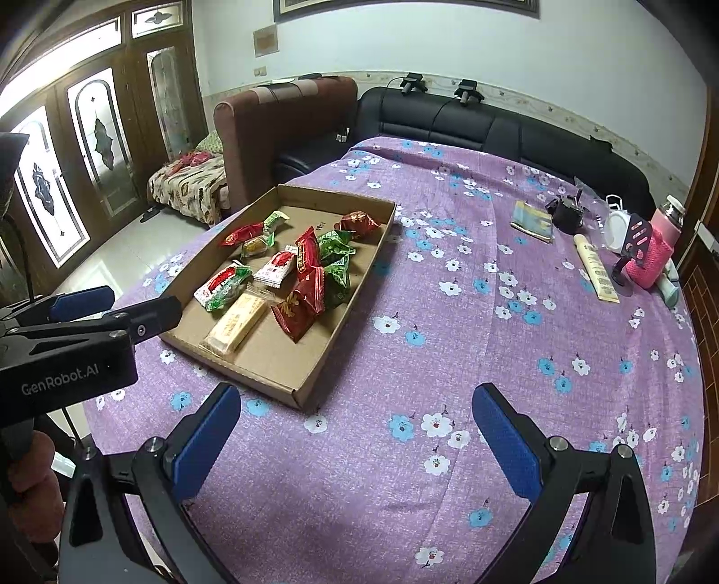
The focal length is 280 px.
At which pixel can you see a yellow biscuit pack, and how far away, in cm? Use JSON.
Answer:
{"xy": [236, 324], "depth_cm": 25.9}

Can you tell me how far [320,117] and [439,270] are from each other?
151.4 centimetres

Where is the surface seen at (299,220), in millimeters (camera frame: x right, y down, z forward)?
(-85, -126, 400)

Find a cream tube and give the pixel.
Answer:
(595,267)

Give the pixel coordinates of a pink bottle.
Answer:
(654,251)

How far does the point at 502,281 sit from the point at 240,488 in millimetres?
355

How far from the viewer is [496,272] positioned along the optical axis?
32.4 cm

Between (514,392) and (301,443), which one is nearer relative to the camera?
(301,443)

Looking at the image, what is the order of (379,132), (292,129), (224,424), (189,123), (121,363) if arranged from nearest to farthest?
1. (121,363)
2. (224,424)
3. (292,129)
4. (379,132)
5. (189,123)

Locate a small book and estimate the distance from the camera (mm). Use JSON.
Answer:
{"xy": [532, 220], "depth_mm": 411}

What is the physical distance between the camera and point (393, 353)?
255 mm

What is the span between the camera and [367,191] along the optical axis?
0.469m

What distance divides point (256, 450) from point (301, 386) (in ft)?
0.232

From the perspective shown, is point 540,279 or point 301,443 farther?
point 540,279

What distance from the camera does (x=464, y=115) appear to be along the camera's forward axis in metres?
1.110

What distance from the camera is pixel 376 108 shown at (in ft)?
4.313

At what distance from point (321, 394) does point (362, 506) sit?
0.332ft

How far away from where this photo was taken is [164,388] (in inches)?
8.66

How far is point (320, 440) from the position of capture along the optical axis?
0.656 ft

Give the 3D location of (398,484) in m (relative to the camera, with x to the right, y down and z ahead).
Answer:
(0.032, 0.137, 0.175)

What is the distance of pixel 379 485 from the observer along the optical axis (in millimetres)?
175

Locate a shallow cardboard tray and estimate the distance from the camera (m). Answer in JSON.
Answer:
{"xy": [311, 375], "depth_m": 0.207}
